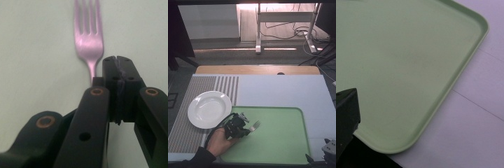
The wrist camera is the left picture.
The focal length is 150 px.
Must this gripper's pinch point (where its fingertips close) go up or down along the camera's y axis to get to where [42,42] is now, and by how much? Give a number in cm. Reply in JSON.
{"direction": "up", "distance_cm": 2.9}

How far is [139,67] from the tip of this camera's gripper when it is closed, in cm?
3.5

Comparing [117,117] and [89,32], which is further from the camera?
[89,32]

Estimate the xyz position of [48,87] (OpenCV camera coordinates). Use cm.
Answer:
(-2.7, 0.2, 12.4)

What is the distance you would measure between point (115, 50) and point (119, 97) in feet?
0.183

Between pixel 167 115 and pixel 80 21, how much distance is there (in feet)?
0.344

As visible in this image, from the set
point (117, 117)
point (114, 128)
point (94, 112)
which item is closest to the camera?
point (94, 112)

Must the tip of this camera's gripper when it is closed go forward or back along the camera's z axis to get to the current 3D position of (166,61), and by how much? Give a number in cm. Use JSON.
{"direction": "forward", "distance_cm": 2.1}

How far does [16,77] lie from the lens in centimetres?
12.5

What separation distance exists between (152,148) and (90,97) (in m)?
0.039

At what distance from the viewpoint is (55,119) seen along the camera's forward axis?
0.068m

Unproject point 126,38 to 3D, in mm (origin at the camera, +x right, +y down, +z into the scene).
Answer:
(38, -40, 129)

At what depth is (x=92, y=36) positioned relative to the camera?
0.129 meters

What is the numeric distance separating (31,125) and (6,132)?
2.67 inches

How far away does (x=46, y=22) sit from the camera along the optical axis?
0.430ft

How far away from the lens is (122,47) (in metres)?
0.128

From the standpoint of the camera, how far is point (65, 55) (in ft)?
0.419

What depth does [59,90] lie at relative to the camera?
12.4cm

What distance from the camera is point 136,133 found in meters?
0.085

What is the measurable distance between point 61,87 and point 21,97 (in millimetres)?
31

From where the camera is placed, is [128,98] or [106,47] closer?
[128,98]

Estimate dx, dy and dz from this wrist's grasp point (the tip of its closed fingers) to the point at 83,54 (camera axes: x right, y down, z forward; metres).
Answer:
(-0.020, -0.019, 0.021)

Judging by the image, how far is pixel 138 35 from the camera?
0.426 ft

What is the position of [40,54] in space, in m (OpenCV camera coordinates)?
(-0.034, -0.024, 0.128)

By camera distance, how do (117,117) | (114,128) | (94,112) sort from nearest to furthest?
(94,112)
(117,117)
(114,128)

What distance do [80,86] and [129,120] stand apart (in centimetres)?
5.1

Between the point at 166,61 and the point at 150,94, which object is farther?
the point at 166,61
